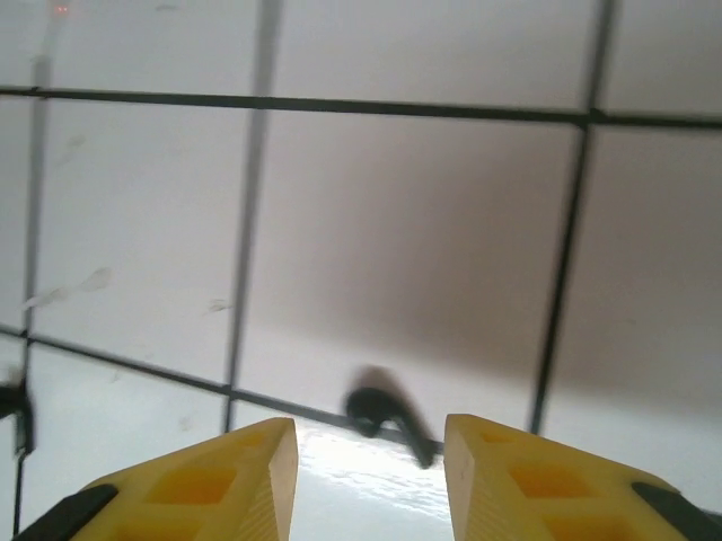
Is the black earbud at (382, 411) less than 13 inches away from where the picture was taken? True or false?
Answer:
true
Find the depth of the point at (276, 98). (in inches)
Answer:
6 inches or so.
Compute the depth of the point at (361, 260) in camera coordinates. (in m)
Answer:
Depth: 0.14 metres.
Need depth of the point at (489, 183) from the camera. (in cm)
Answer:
Approximately 13 centimetres.
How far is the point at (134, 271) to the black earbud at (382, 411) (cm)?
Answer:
Just about 11 centimetres.
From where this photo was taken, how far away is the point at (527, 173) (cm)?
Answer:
Depth: 12 centimetres.
